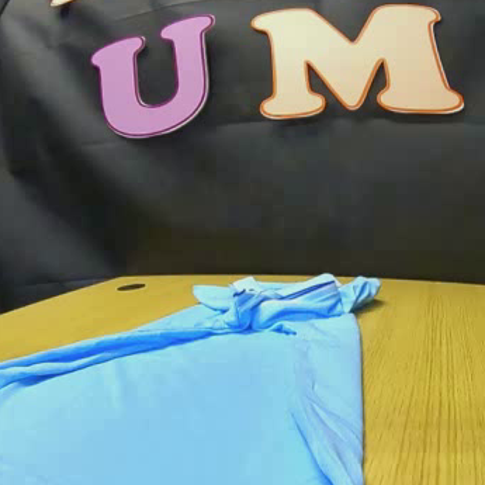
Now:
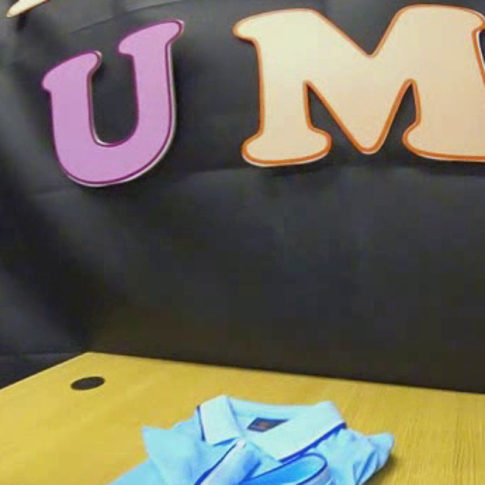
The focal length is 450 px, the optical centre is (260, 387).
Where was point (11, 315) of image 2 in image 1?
[53, 248]
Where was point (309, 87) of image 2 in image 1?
[309, 65]
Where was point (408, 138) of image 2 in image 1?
[380, 99]
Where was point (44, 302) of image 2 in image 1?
[84, 235]
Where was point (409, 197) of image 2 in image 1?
[383, 139]
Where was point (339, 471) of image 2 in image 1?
[343, 293]
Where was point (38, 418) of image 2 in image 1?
[89, 306]
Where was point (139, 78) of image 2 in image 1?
[178, 57]
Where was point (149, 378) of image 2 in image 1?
[182, 281]
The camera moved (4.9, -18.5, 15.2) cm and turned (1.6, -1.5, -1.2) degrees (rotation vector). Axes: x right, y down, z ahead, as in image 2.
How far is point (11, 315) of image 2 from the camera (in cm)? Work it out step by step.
Match in image 1: (53, 248)
Lens distortion: too large to triangulate
Depth by eye: about 79.0 cm
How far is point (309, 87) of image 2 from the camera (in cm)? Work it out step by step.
Match in image 1: (309, 65)
Lens distortion: too large to triangulate
Depth by eye: about 45.2 cm
